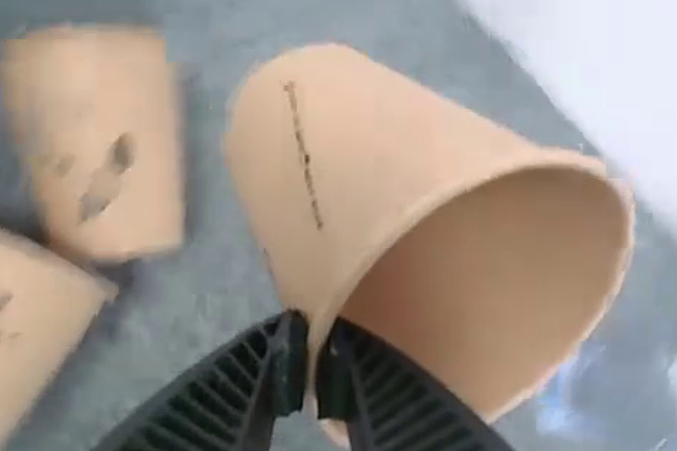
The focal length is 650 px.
The camera sees the tan paper cup @ 87,90 at a depth of 25 cm.
Judging from the image, the tan paper cup @ 87,90 is about 9 cm long.
